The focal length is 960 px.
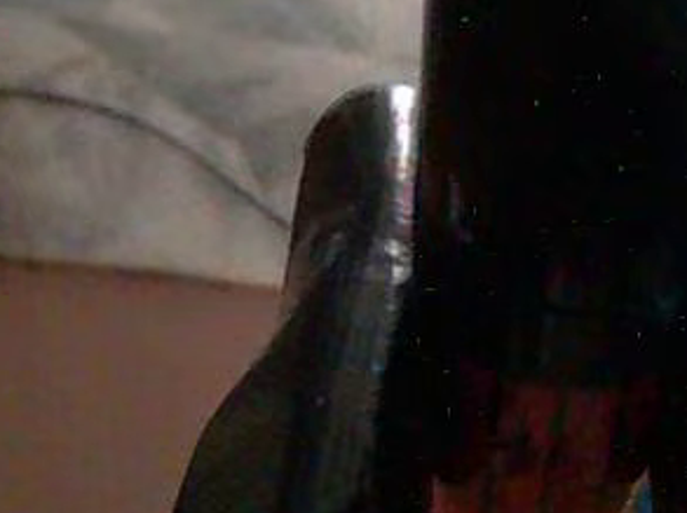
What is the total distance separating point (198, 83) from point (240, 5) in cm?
13.3

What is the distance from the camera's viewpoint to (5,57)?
1041mm

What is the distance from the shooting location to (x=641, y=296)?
6.4cm

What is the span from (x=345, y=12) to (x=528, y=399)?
1118mm

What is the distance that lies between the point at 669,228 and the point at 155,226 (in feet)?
3.03

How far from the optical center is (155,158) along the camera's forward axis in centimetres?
100.2

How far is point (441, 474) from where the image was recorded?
0.09 m

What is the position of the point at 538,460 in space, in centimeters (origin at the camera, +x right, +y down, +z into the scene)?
(1.6, 1.7, 7.9)

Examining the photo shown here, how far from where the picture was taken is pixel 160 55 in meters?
1.07

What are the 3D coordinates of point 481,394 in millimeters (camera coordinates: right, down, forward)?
(11, 11, 75)

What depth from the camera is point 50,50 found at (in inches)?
41.47

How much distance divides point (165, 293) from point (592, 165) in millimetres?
888

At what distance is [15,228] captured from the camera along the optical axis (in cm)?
94.1

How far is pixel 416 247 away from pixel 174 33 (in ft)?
3.49

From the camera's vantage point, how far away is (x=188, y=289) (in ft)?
3.06

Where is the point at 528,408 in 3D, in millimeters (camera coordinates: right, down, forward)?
(14, 12, 74)

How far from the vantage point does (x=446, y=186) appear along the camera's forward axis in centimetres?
6.5
